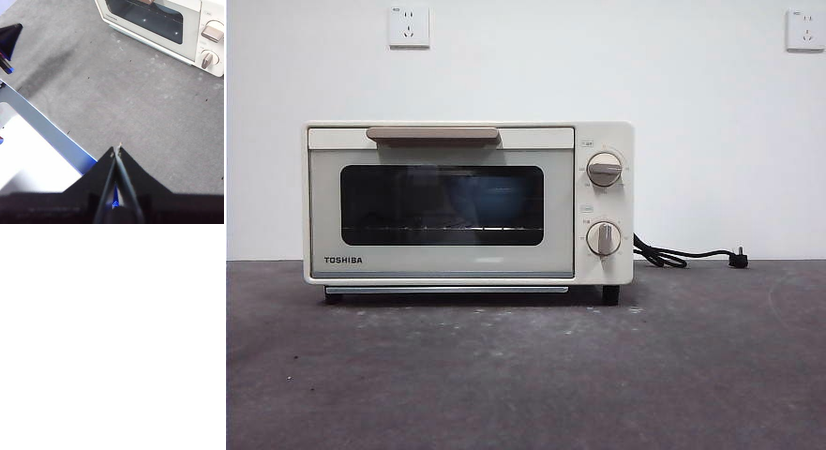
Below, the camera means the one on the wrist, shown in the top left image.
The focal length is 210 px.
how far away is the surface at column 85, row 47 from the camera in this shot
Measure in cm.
62.1
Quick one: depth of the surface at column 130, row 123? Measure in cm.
48.9
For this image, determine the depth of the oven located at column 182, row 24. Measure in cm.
40.2
